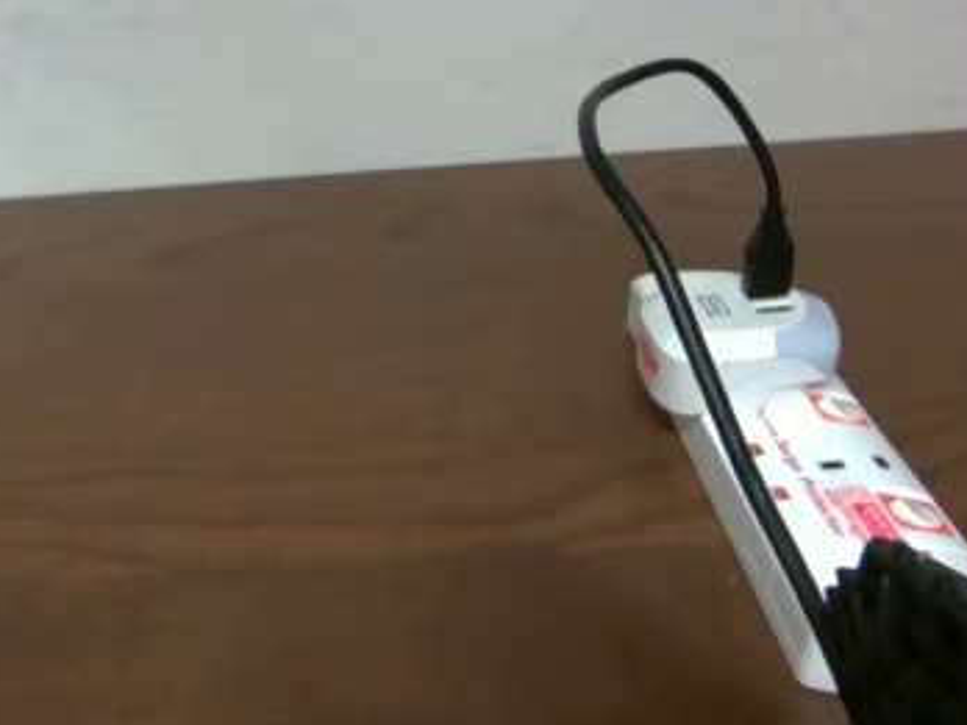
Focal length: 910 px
How far ahead, along the approach direction, is the white socket strip seen at x=796, y=440 from the gripper fingers?
Options: 4.4cm | 42.2cm | 19.9cm | 9.4cm
Answer: 19.9cm
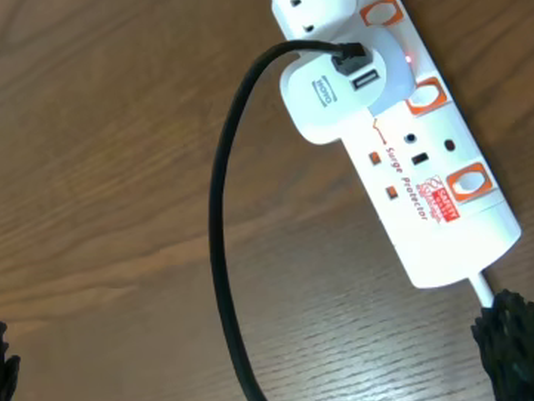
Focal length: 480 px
How far ahead, along the approach direction, is the white adapter seen at x=327, y=102 from the gripper fingers?
Options: 17.9cm | 8.7cm
Answer: 17.9cm
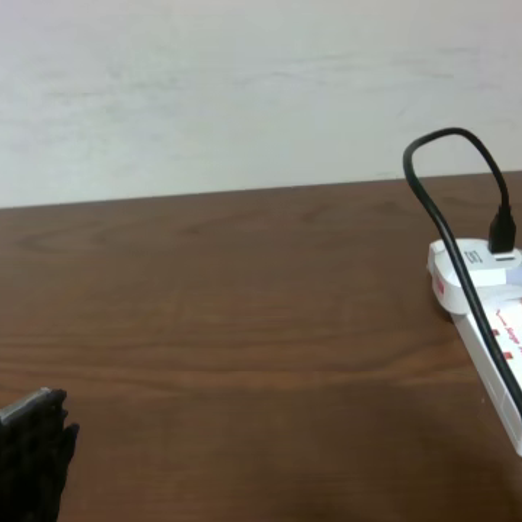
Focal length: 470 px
How far ahead, along the approach direction, is the black lead seen at x=502, y=229 from the gripper fingers?
Options: 23.7cm | 12.6cm
Answer: 23.7cm
